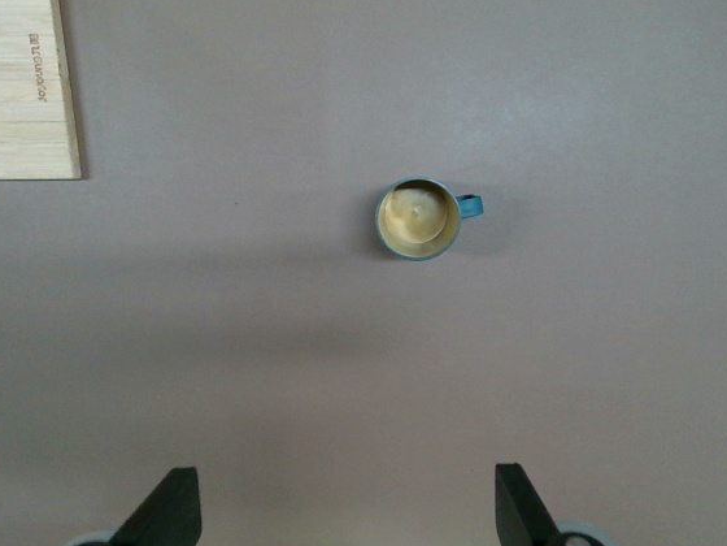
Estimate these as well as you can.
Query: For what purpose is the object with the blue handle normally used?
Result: Holding beverages for drinking
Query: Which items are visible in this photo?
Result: A blue cup, part of a pale board with lettering, and two dark gripper fingers are visible on or above a plain grey surface.
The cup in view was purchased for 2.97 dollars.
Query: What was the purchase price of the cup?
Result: 2.97 dollars
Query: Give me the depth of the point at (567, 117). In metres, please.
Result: That's 0.550 m.
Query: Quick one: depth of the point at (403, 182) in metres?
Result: I'd estimate 0.553 m.
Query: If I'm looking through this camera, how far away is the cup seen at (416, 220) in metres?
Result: I'd say 0.583 m.
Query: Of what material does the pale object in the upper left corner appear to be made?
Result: It appears to be made of light-coloured wood.
